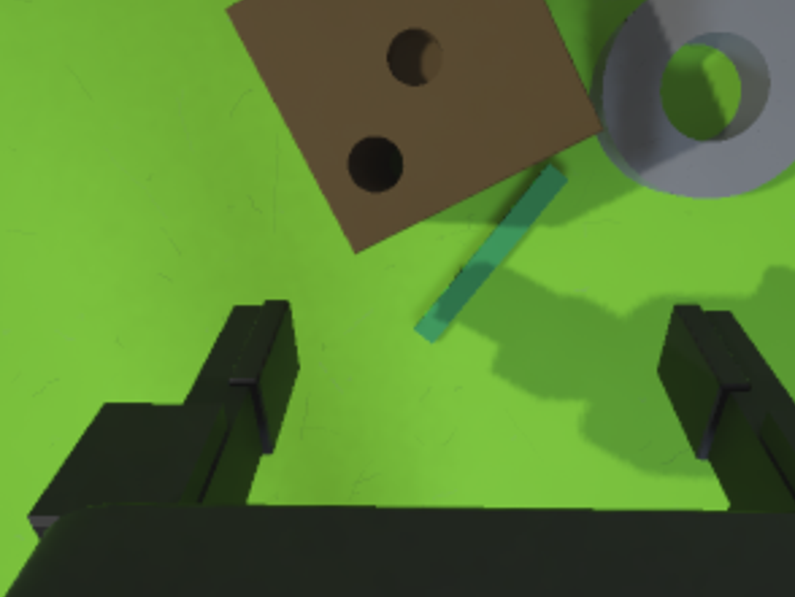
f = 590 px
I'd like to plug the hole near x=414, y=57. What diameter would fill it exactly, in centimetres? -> 1.2
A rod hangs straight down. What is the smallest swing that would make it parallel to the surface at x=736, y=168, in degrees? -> 90
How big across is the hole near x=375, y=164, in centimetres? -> 1.3
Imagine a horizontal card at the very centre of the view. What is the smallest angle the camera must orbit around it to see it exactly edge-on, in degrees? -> 75
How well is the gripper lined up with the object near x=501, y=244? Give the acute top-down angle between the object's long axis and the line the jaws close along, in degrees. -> 52
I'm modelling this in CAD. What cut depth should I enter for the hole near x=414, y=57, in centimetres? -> 0.9
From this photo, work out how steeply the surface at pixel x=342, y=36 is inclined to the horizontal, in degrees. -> 0
